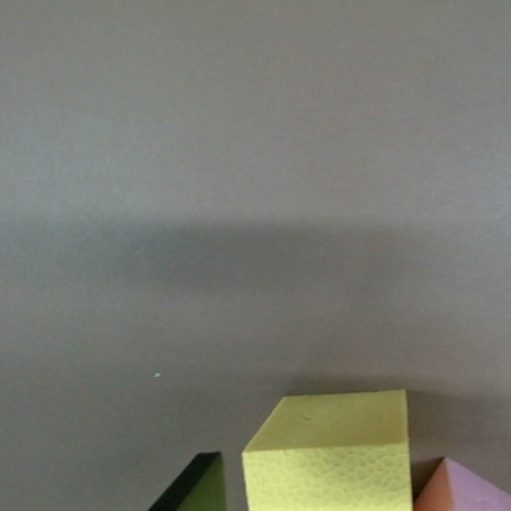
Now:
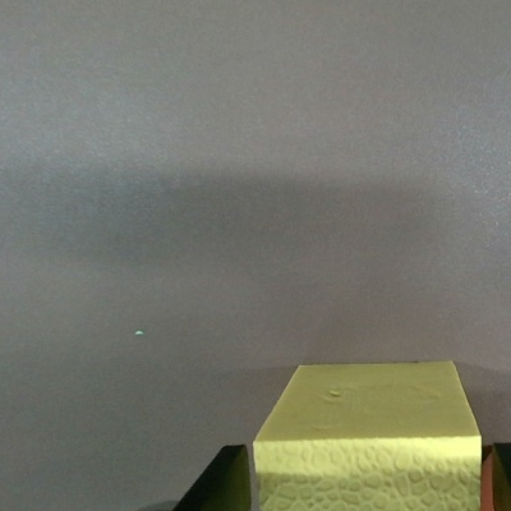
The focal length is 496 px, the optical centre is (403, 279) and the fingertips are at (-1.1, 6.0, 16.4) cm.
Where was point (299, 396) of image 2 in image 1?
[280, 419]
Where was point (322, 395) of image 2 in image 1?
[298, 418]
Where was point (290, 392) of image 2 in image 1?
[274, 417]
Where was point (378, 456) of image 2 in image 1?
[333, 460]
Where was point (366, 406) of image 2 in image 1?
[329, 426]
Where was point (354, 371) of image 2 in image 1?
[326, 399]
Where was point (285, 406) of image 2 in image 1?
[269, 427]
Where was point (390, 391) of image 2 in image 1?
[351, 415]
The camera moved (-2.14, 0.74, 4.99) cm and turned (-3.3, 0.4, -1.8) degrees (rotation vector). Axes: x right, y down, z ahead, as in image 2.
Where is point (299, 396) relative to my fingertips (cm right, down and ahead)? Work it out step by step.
Same point in image 1: (280, 419)
Lens distortion: small
Without the rotation = (280, 419) rotated by (3.3, -0.4, 1.8) degrees = (274, 385)
Disparity in x = 274 - 299 = -25 px
Pixels from centre = 274 - 403 = -129 px
Depth = (focal length * move right - pixels from centre * move ahead) / disparity = (496 * (-2.14) - (-129) * 4.99) / (-25) = (-1061.44 - (-643.71)) / (-25) = -417.73 / (-25) = 16.7 cm
Right of the camera = (x - centre x) * depth / focal length = (299 - 403) * 16.7 / 496 = -3.5 cm
Down from the camera = (y - centre y) * depth / focal length = (396 - 279) * 16.7 / 496 = 3.9 cm
Offset = (right, down, depth) - fingertips = (-3.5, 3.9, 16.7) - (-1.1, 6.0, 16.4) = (-2.4, -2.1, 0.3) cm
Between the fingers? no
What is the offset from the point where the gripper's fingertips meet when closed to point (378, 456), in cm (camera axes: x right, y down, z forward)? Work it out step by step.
Same point in image 1: (333, 460)
Lens distortion: small
Without the rotation = (333, 460) rotated by (3.3, -0.4, 1.8) degrees = (326, 426)
Disparity in x = 326 - 378 = -52 px
Pixels from centre = 326 - 403 = -77 px
Depth = (focal length * move right - pixels from centre * move ahead) / disparity = (496 * (-2.14) - (-77) * 4.99) / (-52) = (-1061.44 - (-384.23)) / (-52) = -677.21 / (-52) = 13.0 cm
Right of the camera = (x - centre x) * depth / focal length = (378 - 403) * 13.0 / 496 = -0.7 cm
Down from the camera = (y - centre y) * depth / focal length = (456 - 279) * 13.0 / 496 = 4.6 cm
Offset = (right, down, depth) - fingertips = (-0.7, 4.6, 13.0) - (-1.1, 6.0, 16.4) = (0.4, -1.4, -3.4) cm
Between the fingers? maybe
